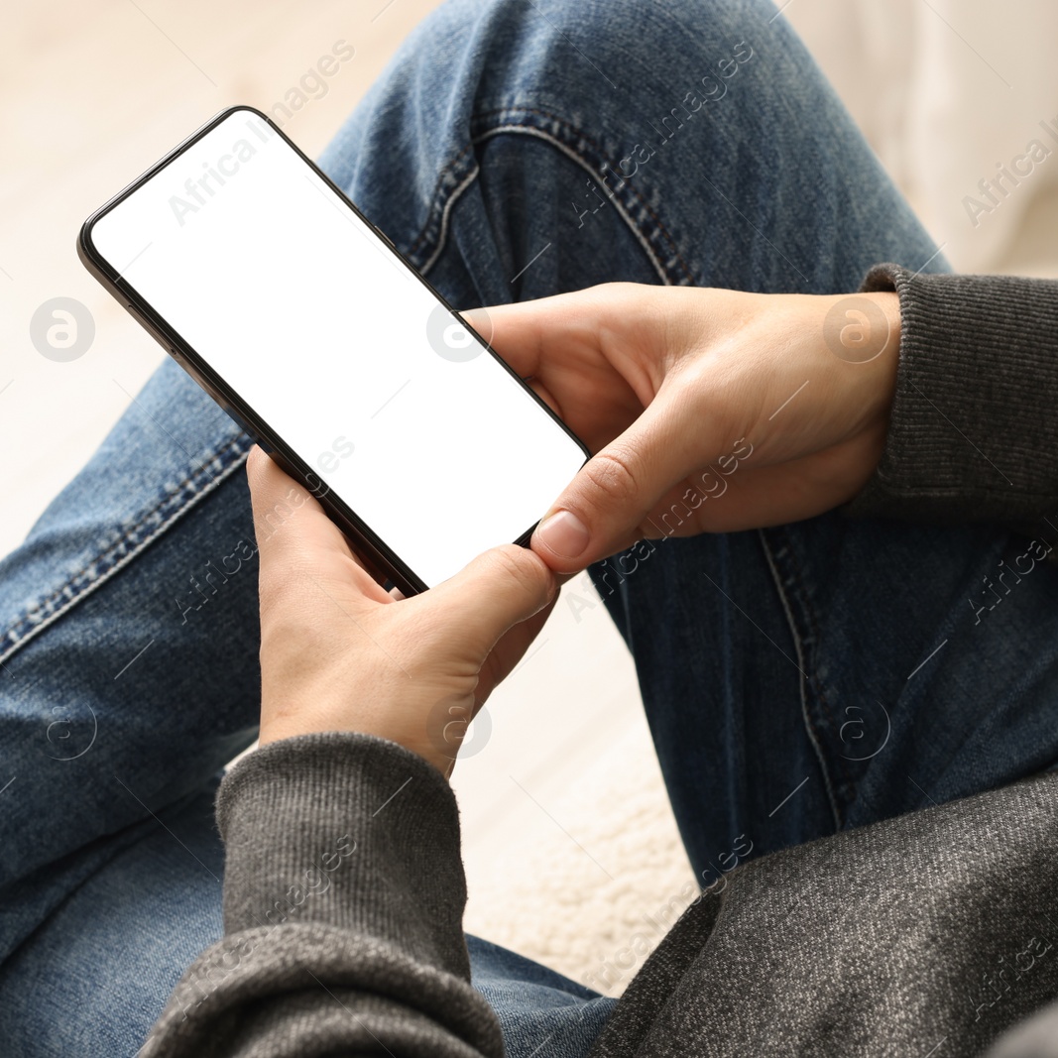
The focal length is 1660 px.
Question: What distance is the smartphone from the camera at? In millimeters, please.
Answer: approximately 485mm

Question: Tell me how wide the smartphone is. In millimeters, please.
Answer: approximately 67mm

Question: Work out how far the ribbed sweater cuff at (991, 396) is from the camera's viewpoint. In millimeters, please.
Answer: approximately 477mm

Question: What would a ruler say the smartphone is, lengthwise? In millimeters, please.
Answer: approximately 153mm

